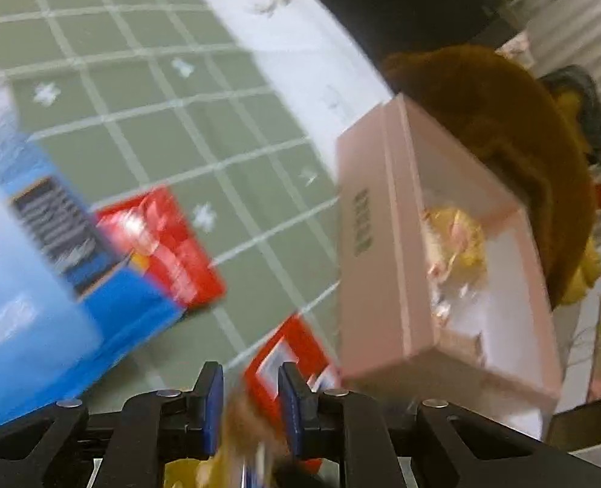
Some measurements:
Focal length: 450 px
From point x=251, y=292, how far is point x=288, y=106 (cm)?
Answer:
16.4 cm.
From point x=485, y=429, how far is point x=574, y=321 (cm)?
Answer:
370.6 cm.
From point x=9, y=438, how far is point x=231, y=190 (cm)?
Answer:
20.3 cm.
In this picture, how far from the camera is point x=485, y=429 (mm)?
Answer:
83 mm.
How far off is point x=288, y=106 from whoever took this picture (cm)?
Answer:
33.3 cm.
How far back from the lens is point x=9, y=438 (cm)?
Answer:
6.7 cm.
